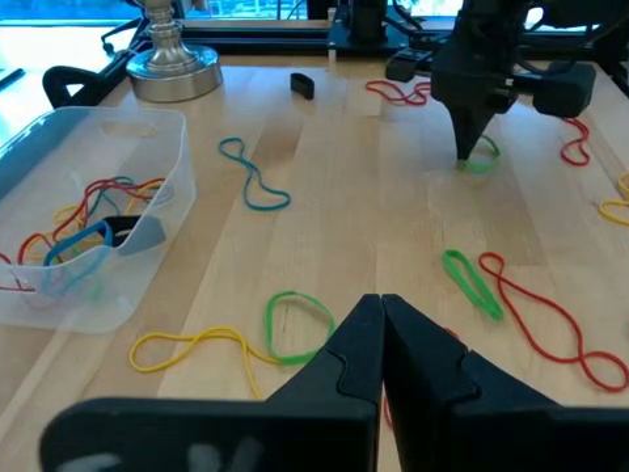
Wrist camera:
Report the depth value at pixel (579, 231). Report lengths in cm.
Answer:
about 36.8 cm
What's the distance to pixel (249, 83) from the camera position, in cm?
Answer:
about 61.3 cm
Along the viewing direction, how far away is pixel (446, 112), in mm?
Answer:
about 531 mm
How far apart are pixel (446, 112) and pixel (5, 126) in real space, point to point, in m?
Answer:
about 2.777 m
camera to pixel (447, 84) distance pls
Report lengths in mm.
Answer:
about 382 mm
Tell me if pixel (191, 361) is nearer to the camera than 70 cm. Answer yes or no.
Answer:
yes
